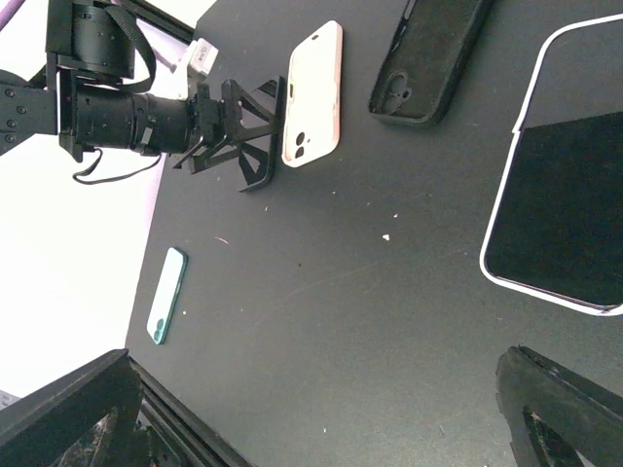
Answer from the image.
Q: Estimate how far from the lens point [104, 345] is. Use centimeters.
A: Estimated at 77 cm.
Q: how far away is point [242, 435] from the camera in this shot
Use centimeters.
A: It's roughly 39 cm from the lens.
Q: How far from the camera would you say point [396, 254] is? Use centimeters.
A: I'd estimate 29 cm.
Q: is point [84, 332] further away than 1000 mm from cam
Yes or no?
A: no
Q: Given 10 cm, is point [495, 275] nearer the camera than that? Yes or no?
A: no
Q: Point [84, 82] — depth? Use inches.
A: Approximately 13 in.
